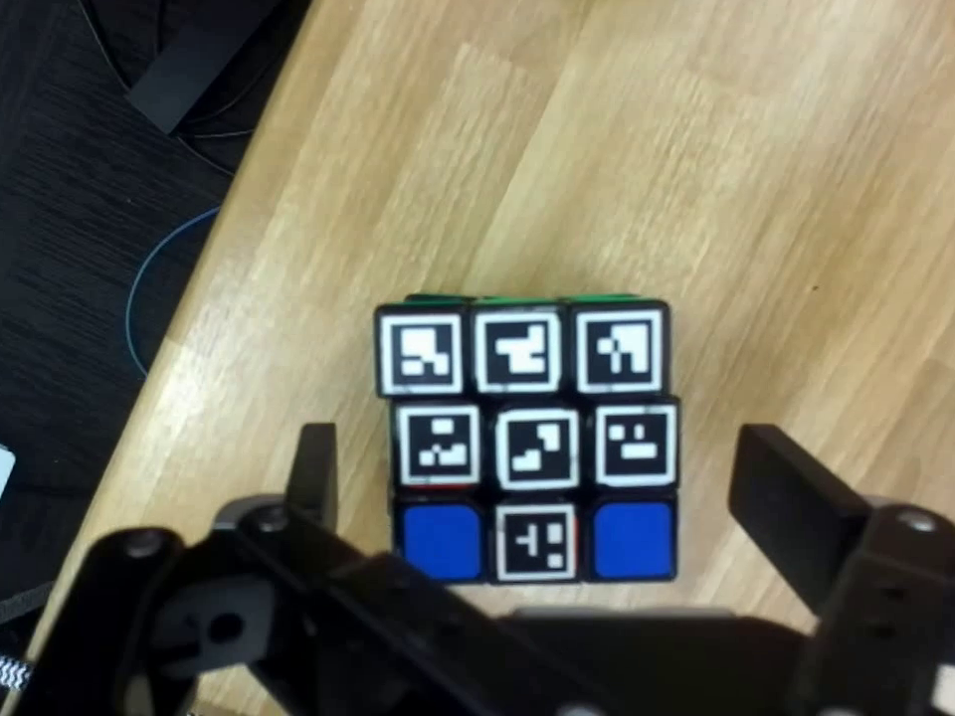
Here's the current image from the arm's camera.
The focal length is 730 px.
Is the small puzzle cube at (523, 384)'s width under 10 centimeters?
Yes.
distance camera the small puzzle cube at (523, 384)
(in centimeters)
13.9 centimeters.
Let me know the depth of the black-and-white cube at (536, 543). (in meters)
0.141 meters.
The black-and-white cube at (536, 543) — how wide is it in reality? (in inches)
0.6 inches.
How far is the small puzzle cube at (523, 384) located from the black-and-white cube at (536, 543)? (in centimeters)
3.1 centimeters.
